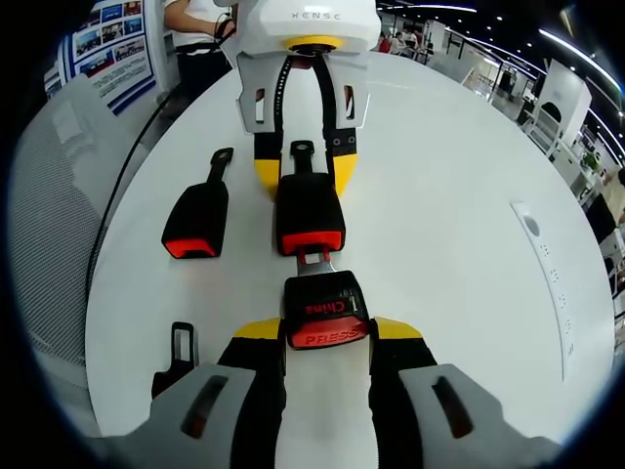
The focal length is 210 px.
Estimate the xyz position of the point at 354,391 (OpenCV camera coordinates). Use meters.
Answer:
(0.023, 0.106, 0.107)

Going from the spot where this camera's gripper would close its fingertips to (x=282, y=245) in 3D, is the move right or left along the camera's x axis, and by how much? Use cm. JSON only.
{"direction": "left", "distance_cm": 3.1}

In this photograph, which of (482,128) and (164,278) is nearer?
(164,278)

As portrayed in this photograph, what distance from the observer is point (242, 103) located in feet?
0.399

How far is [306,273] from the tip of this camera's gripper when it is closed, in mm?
40

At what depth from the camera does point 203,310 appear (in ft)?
0.439

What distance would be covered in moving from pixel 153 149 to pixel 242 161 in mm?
231

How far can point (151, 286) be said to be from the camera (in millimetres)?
138

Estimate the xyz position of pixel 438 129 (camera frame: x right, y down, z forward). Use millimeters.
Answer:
(225, -195, 310)

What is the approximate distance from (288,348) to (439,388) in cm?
10.2

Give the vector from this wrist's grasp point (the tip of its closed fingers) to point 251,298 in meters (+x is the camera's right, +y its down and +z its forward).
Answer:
(-0.055, -0.013, 0.017)

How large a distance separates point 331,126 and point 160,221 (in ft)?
0.661

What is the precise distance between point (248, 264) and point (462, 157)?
346 millimetres

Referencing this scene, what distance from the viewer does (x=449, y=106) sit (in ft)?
1.302

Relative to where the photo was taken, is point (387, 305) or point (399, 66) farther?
point (399, 66)

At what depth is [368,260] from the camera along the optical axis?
0.538 ft

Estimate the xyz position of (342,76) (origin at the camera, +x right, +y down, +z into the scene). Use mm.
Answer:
(17, -116, 122)

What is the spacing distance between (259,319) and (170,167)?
25.6 centimetres

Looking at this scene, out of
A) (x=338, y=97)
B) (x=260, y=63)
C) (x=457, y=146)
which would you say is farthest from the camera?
(x=457, y=146)

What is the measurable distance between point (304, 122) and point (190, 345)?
1.036 feet

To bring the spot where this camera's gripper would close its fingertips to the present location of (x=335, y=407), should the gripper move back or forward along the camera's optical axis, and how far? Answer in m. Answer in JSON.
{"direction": "back", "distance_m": 0.026}

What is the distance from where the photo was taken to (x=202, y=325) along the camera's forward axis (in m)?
0.127

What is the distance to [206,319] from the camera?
130 millimetres

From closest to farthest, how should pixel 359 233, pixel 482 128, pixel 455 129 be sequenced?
pixel 359 233 < pixel 455 129 < pixel 482 128

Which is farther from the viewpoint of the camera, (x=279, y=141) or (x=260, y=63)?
(x=279, y=141)

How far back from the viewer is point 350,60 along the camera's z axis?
0.114 metres

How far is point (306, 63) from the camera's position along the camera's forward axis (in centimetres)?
11.9
